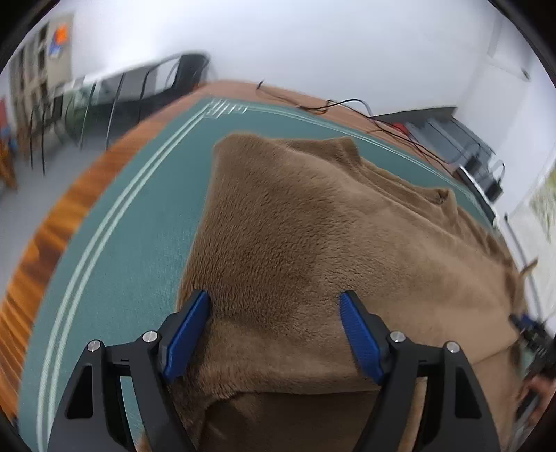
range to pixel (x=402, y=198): 22.4 centimetres
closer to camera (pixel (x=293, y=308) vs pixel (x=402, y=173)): pixel (x=293, y=308)
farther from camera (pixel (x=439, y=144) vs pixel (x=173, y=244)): pixel (x=439, y=144)
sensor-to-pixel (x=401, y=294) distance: 11.9 centimetres
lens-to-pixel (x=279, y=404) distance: 8.2 centimetres
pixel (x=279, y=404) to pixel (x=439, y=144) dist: 207.5 centimetres
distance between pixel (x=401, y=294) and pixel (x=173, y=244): 16.2 centimetres
